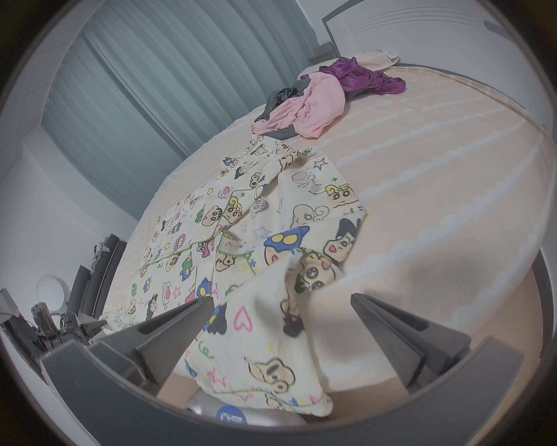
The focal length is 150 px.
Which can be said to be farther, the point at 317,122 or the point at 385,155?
the point at 317,122

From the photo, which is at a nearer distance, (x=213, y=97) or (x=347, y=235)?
(x=347, y=235)

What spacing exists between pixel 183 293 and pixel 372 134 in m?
0.417

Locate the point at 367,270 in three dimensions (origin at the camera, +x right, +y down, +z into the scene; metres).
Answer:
(0.079, 0.041, 0.117)

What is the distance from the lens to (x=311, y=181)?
209 mm

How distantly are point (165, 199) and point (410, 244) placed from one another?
0.930 metres

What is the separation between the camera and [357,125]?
0.250 m

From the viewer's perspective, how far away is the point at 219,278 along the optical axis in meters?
0.185

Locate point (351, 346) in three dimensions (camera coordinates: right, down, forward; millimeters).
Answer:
(57, 96, 89)

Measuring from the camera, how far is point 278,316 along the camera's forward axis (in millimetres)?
110

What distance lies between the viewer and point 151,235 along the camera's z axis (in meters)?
0.484

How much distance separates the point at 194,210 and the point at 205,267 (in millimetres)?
199

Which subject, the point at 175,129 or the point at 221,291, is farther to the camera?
the point at 175,129

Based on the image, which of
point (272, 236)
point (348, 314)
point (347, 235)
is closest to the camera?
point (348, 314)

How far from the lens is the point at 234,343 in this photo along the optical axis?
0.108 metres

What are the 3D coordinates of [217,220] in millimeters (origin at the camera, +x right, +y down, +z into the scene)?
(-117, -5, 279)

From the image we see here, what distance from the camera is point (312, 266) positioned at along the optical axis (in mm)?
127

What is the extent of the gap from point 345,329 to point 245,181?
0.907ft

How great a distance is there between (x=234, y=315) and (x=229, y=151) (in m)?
0.561

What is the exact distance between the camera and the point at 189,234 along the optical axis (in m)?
0.305

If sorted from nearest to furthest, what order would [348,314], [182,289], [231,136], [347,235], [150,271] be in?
[348,314] → [347,235] → [182,289] → [150,271] → [231,136]

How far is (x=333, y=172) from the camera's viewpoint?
202 mm

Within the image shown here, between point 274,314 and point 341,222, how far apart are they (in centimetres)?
10.4
